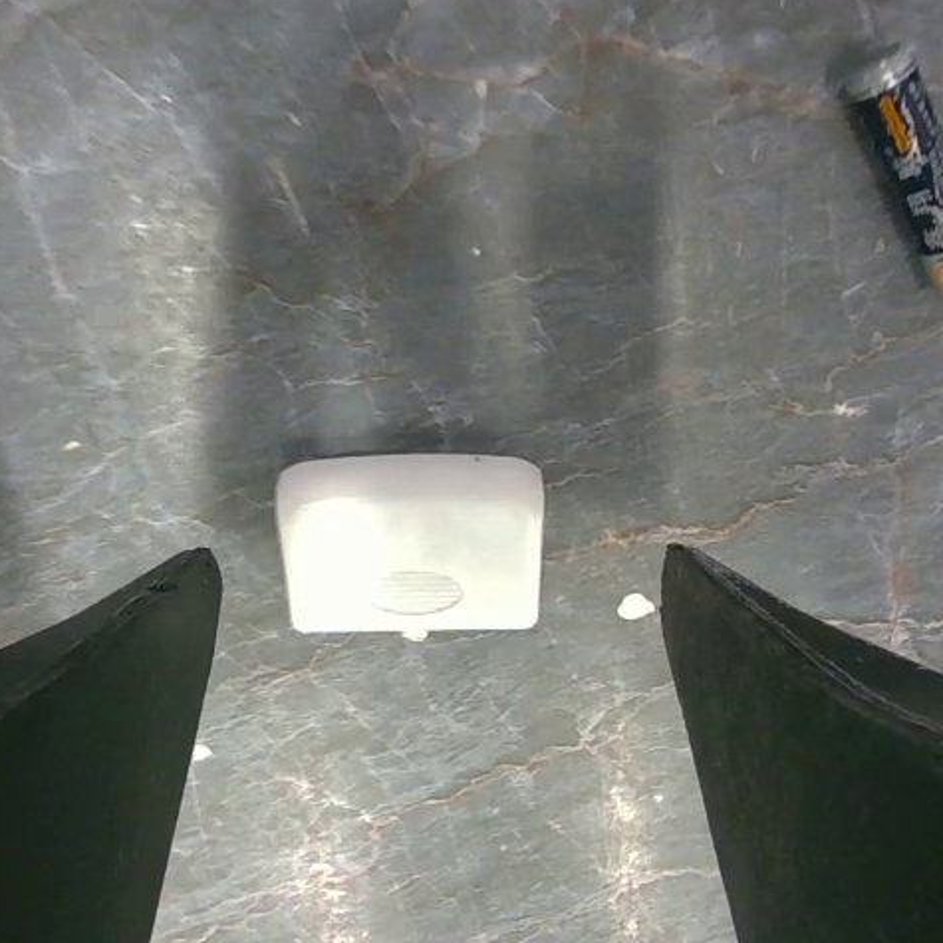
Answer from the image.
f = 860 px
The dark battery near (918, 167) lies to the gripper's right.
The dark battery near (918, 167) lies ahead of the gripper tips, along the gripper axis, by 38 mm.
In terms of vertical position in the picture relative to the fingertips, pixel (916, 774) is further down.
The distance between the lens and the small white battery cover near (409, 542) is 159 mm.
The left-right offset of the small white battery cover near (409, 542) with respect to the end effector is 5 mm to the left.
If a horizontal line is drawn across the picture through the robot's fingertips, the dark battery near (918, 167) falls above it.
